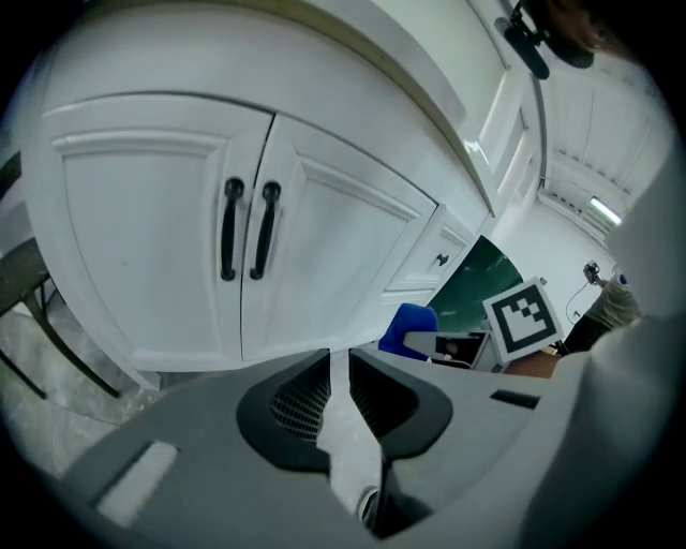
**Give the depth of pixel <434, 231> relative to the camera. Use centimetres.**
30.2

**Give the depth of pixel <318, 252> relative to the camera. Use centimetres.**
23.3

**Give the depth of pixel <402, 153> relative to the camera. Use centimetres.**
18.1

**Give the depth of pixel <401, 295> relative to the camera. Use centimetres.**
43.5

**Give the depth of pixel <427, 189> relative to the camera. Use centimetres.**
23.7

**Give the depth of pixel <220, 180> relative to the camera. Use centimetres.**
12.3

